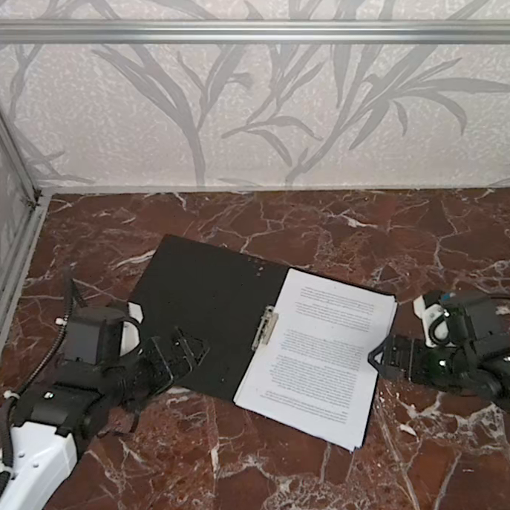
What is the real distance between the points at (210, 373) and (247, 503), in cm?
22.1
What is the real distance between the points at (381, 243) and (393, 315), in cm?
18.2
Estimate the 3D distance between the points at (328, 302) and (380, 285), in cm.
11.9
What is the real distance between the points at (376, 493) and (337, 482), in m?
0.060
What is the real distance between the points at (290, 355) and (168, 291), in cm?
27.1
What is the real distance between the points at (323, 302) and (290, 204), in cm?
27.3
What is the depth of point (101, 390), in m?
0.617
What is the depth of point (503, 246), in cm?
115.4
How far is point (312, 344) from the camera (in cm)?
98.4
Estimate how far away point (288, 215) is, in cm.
119.8
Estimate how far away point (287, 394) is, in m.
0.919
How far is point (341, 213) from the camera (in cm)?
120.0
